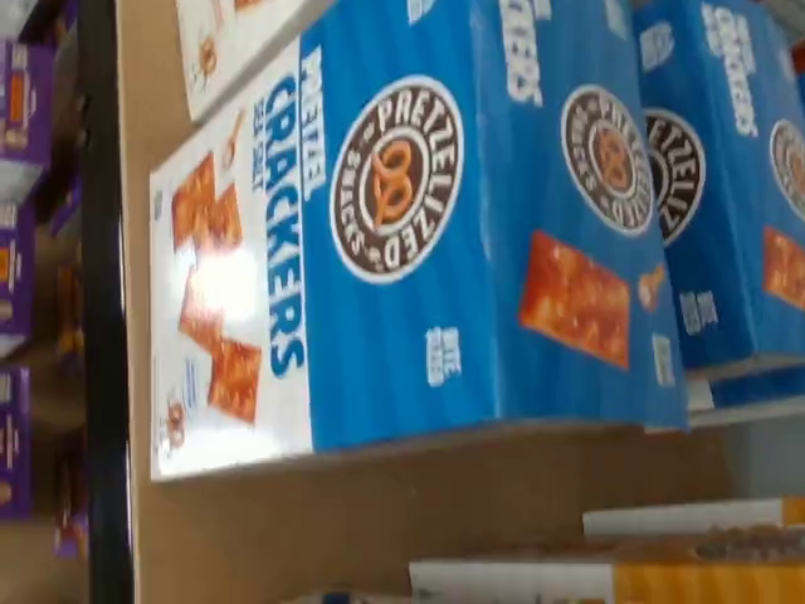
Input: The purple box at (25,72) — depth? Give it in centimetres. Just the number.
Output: 80.4
